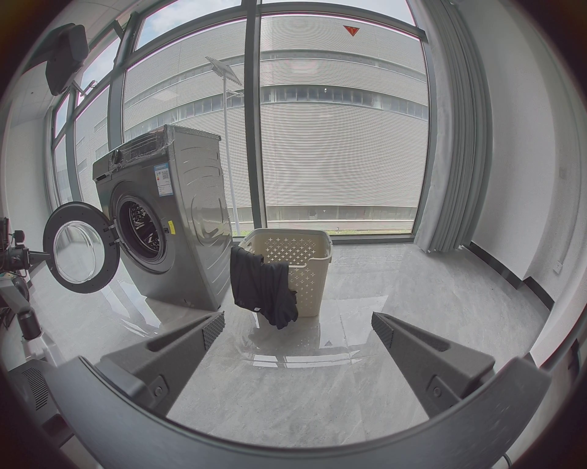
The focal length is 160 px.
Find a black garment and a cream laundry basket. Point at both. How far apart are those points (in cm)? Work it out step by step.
Black garment: pixel (263, 286), depth ≈ 56.9 cm
Cream laundry basket: pixel (312, 245), depth ≈ 78.5 cm
Difference across the image ≈ 24.8 cm
Depth difference = 78.5 − 56.9 = 21.6 cm
Straight-line distance = √(difference across the image² + depth difference²) = √(24.8² + 21.6²) = 32.9 cm
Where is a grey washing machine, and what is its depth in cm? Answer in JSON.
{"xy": [196, 202], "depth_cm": 56.6}
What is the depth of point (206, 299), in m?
0.660
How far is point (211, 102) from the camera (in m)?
0.875
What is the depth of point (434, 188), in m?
0.962
